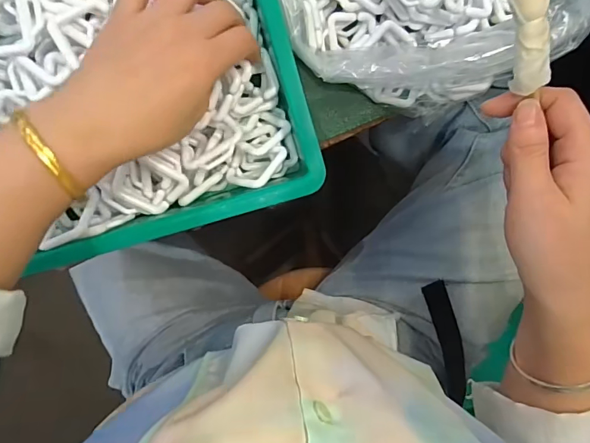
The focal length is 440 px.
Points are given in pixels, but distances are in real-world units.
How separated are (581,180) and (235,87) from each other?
24.6 cm

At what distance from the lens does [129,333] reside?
0.551 metres

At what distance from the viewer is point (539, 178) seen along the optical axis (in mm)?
239

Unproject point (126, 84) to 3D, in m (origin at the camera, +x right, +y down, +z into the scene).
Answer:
(-0.097, -0.080, 0.256)

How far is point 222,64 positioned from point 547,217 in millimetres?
224

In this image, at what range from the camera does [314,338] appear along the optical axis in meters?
0.290

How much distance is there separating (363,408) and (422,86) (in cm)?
29.4

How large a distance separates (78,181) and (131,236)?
0.121m

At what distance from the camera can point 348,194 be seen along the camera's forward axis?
105.8cm

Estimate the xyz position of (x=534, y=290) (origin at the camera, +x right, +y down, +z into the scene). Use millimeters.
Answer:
(145, 41, 258)

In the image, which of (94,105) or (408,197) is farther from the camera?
(408,197)

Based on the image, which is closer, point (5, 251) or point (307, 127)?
point (5, 251)

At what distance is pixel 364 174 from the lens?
1.041 metres

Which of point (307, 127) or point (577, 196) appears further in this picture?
point (307, 127)

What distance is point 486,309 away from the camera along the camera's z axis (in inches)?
18.51

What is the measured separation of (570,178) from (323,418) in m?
0.187

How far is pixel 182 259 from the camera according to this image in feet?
1.930

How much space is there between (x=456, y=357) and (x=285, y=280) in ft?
0.823

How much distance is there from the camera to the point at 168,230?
0.373 meters

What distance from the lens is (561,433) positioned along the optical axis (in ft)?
0.885

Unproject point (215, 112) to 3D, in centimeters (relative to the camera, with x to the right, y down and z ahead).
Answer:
(-6.3, -8.8, 35.3)

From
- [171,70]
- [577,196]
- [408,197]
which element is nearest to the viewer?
[577,196]

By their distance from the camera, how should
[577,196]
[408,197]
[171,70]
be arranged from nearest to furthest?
[577,196] < [171,70] < [408,197]
